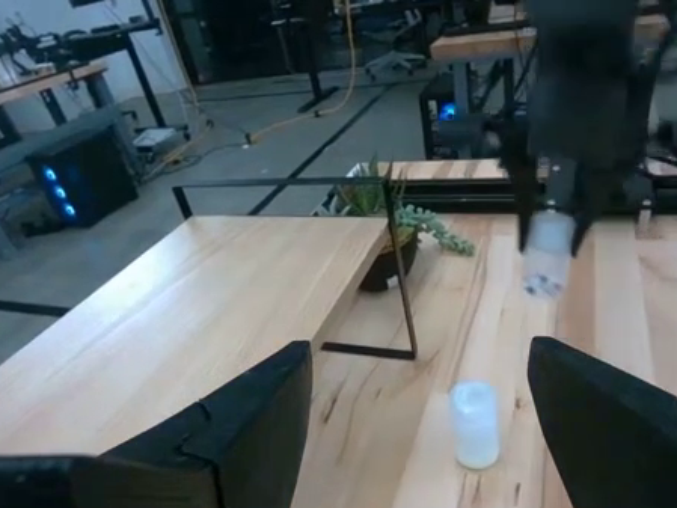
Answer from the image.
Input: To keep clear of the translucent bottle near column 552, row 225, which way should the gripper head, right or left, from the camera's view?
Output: left
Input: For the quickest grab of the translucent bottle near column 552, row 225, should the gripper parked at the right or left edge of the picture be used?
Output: right
